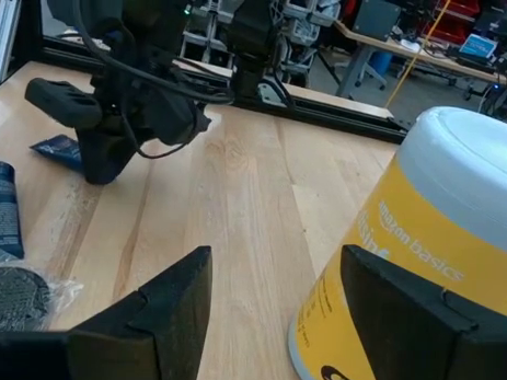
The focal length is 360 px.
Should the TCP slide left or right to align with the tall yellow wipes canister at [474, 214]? Right.
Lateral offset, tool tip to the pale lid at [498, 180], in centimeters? 10.1cm right.
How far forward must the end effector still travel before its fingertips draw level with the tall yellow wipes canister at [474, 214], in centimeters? About 5.1cm.
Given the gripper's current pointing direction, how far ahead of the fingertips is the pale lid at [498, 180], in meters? About 0.051m.
